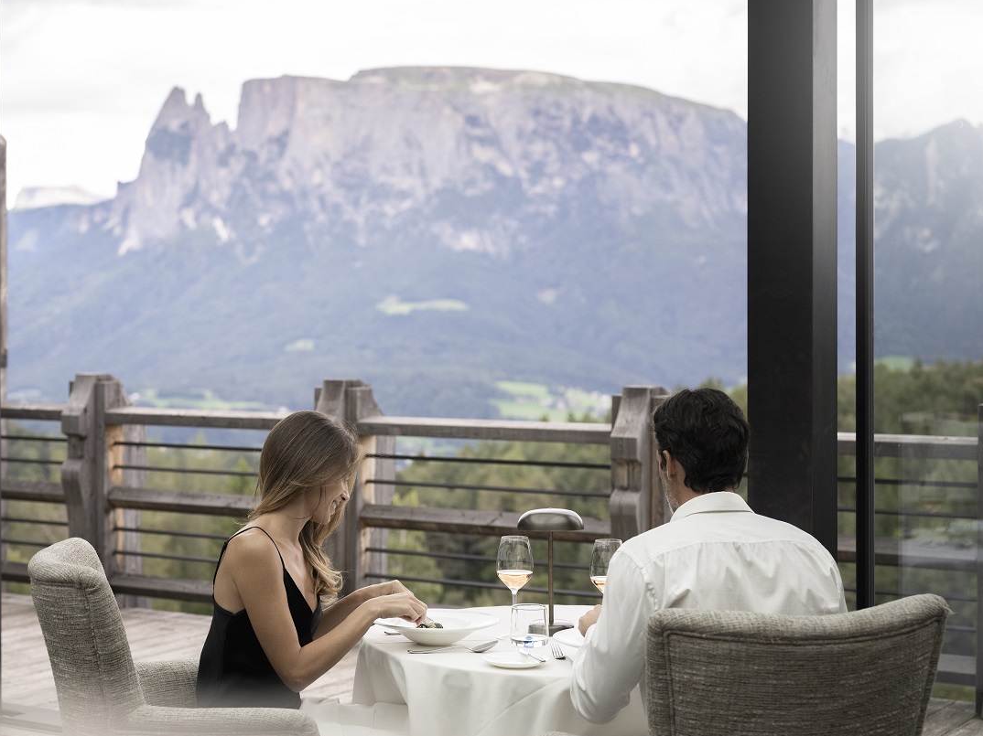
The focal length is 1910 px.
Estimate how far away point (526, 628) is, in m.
4.16
